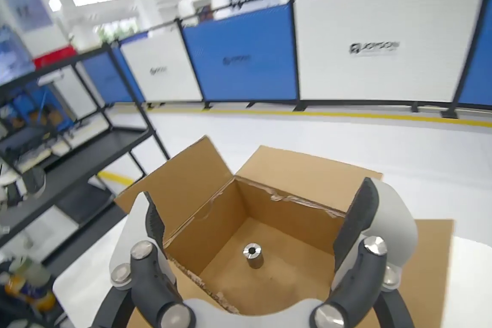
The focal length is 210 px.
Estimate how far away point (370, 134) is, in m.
1.841
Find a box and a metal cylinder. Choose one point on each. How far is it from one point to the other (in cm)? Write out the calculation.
Box: pixel (286, 201), depth ≈ 43.4 cm
Metal cylinder: pixel (252, 253), depth ≈ 47.8 cm
Difference in the image plane ≈ 14.4 cm
Depth difference = 47.8 − 43.4 = 4.4 cm
Straight-line distance = √(difference in the image plane² + depth difference²) = √(14.4² + 4.4²) = 15.1 cm
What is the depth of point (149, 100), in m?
3.399
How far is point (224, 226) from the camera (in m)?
0.520
